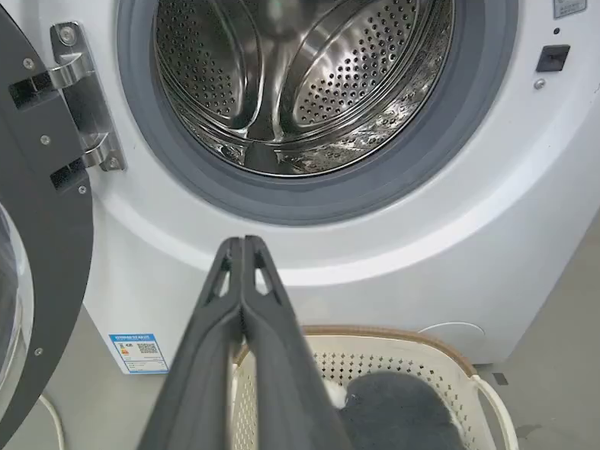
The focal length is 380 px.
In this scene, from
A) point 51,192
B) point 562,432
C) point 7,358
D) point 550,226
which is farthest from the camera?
point 562,432

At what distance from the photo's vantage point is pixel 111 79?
1.021ft

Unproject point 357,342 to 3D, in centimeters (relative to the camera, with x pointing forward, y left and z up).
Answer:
(52.4, -7.4, -16.0)

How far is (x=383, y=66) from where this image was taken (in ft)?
2.274

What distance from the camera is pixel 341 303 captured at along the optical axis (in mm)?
494

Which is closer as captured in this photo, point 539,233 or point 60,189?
point 60,189

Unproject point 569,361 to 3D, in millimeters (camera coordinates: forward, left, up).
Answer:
(655, -428, -218)

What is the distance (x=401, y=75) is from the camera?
691 mm

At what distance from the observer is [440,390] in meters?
0.520

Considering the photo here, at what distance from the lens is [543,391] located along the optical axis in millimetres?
614

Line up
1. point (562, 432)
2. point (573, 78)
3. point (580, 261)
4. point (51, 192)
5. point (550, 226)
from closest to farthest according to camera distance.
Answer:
point (51, 192), point (573, 78), point (550, 226), point (562, 432), point (580, 261)

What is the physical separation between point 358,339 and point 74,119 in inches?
17.01

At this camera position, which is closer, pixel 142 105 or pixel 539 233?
pixel 142 105

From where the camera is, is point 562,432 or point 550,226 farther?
point 562,432

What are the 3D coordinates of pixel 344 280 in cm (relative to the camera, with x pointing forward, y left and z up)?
(47.0, -5.1, -6.8)

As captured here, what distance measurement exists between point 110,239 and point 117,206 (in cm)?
4.4

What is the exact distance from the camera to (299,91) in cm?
71.8

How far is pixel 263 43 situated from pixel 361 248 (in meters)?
0.423

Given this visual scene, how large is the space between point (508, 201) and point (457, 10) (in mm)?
195

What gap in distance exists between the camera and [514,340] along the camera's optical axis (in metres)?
0.577

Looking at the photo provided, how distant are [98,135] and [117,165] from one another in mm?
36

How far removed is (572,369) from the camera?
643mm

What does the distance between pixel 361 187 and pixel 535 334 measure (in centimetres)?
47.9
